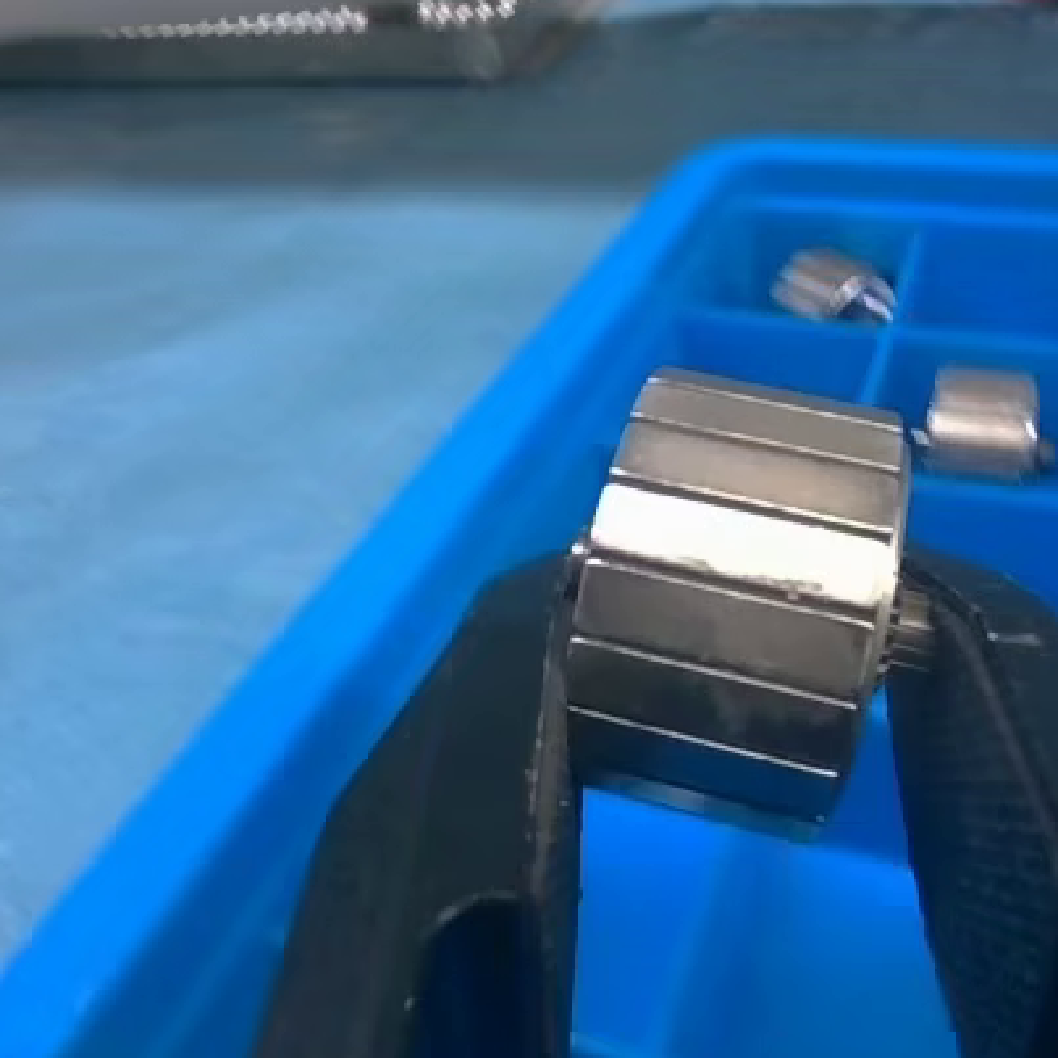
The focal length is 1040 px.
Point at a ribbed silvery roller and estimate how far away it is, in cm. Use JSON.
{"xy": [744, 615], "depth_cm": 8.0}
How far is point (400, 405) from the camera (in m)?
0.290
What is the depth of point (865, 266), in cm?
25.5
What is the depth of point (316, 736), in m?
0.128
